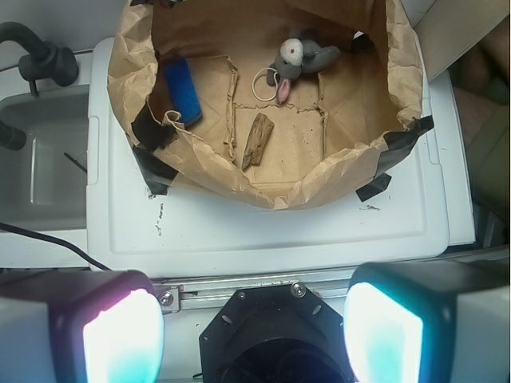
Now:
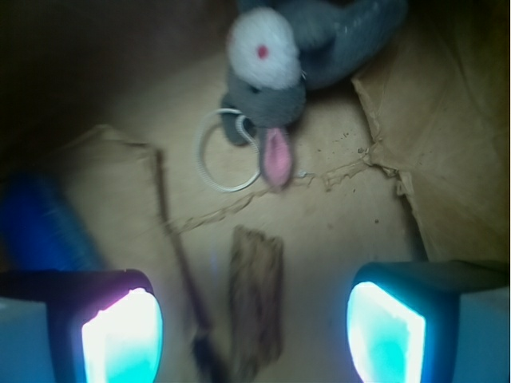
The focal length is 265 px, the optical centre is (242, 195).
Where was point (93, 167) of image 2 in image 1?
[208, 70]
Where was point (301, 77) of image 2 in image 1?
[301, 64]
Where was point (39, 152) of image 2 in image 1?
[186, 55]
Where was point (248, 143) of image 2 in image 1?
[274, 84]
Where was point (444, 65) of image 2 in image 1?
[355, 83]
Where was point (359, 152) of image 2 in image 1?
[313, 103]
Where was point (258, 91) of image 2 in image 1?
[286, 63]
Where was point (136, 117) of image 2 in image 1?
[234, 59]
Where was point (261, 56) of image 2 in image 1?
[291, 52]
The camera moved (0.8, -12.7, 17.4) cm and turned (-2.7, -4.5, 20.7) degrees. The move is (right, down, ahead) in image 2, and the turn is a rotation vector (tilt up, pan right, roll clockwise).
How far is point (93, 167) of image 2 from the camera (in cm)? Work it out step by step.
Same point in image 1: (208, 70)
Lens distortion: small
Without the rotation = (208, 70) rotated by (2.7, 4.5, -20.7) degrees = (184, 73)
Shift in y = 73 - 167 = -94 px
Pixels from centre = 73 - 195 = -122 px
Depth = (focal length * move down - pixels from centre * move ahead) / shift = (265 * (-12.7) - (-122) * 17.4) / (-94) = (-3365.5 - (-2122.8)) / (-94) = -1242.7 / (-94) = 13.2 cm
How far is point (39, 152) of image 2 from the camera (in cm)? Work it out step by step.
Same point in image 1: (186, 55)
Lens distortion: too large to triangulate
Depth by eye ≈ 13.2 cm
